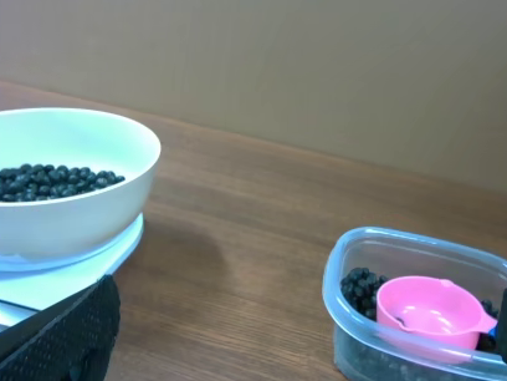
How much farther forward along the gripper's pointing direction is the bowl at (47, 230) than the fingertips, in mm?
Approximately 143 mm.
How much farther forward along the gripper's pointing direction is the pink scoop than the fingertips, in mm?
Approximately 164 mm.
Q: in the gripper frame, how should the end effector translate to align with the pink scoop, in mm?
86 mm right, 164 mm down.
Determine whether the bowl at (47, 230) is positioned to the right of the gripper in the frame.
No.
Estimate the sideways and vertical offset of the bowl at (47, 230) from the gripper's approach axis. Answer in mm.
175 mm left, 81 mm down.
